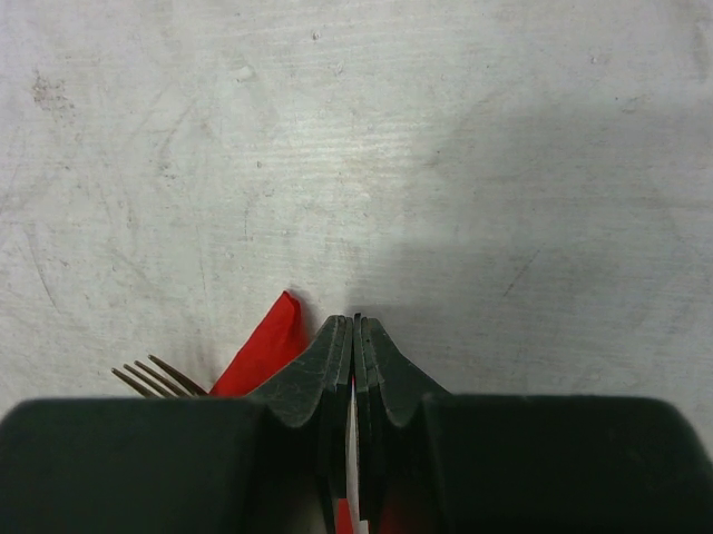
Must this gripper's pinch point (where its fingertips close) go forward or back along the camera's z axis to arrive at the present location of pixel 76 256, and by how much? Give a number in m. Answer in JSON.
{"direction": "forward", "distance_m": 0.029}

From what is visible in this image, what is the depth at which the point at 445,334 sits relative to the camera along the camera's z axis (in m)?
0.152

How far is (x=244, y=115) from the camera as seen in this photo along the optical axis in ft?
0.499

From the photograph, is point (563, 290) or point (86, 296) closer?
point (563, 290)

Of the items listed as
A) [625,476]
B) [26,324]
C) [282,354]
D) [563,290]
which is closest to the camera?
[625,476]

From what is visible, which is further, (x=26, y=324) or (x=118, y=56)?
(x=26, y=324)

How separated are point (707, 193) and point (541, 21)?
0.230 ft

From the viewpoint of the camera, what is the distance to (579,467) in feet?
0.098

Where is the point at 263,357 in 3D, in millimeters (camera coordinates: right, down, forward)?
(-34, 34, 164)

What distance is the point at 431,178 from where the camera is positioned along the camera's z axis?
14.3cm

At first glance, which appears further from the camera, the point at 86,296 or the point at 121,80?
the point at 86,296

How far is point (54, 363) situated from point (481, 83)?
207 millimetres

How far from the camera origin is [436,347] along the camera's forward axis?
154 millimetres

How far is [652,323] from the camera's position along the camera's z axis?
137 millimetres

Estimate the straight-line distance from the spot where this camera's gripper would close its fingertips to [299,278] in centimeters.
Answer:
2.4

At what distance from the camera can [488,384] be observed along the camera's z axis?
0.152 metres

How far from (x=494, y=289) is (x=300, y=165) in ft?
0.256

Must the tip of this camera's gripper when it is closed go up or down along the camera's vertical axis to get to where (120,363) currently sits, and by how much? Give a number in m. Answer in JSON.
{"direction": "down", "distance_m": 0.023}

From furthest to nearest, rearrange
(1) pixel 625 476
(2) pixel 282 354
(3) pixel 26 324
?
1. (3) pixel 26 324
2. (2) pixel 282 354
3. (1) pixel 625 476

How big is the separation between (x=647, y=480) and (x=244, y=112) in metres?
0.152

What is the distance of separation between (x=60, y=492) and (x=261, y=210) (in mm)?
134

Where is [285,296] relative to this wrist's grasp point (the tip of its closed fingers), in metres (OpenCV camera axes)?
(-0.022, -0.007, 0.011)

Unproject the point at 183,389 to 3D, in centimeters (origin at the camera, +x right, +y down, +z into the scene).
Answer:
(-7.0, 5.1, 18.0)

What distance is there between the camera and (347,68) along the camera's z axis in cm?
14.2

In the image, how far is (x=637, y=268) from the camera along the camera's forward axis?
0.443ft

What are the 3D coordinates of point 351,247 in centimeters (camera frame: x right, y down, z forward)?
(-0.1, -0.6, 15.3)
